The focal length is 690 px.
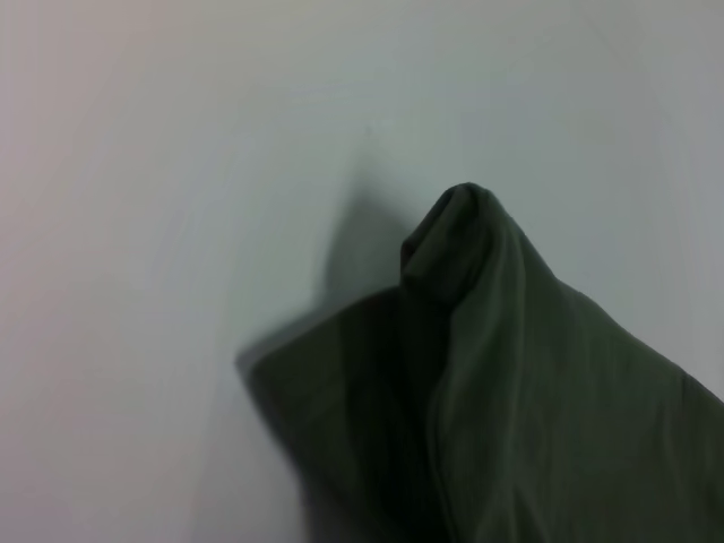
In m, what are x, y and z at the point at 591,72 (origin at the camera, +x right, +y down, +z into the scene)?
(0.140, -0.121, 0.412)

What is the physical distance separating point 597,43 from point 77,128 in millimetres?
367

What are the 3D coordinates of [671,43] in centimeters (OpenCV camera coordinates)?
(26.0, -19.1, 57.1)

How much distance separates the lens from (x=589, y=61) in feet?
1.363

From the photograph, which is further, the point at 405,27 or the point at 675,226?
the point at 675,226

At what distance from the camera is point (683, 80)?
573mm

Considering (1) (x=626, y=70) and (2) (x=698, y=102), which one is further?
(2) (x=698, y=102)

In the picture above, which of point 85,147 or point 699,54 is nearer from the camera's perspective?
point 85,147

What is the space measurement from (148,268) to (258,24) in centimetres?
8.9

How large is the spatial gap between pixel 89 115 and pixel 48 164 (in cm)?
1.7

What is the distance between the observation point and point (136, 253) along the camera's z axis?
0.166 m

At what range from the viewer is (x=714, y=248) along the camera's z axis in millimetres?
521

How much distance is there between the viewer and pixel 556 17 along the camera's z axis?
392 mm

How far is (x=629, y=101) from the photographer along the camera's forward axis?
0.453m

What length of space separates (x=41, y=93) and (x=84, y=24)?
0.024m

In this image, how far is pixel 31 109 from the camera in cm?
15.1

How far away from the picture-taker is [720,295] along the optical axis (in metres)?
0.500
